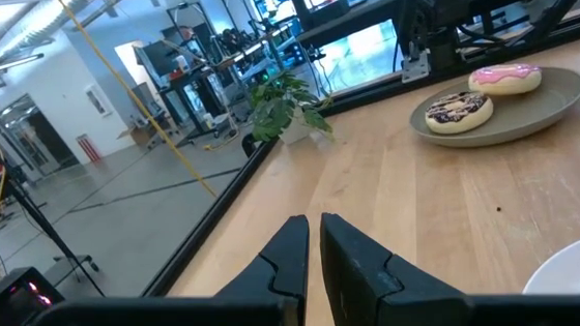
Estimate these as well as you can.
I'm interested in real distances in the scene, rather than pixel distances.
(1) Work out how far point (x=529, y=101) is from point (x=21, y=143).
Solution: 5.33 meters
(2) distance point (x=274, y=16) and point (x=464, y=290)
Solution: 4.07 meters
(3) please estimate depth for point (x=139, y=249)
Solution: 2.34 meters
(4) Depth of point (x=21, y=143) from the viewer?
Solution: 4.18 meters
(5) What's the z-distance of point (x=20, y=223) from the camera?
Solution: 3.70 meters
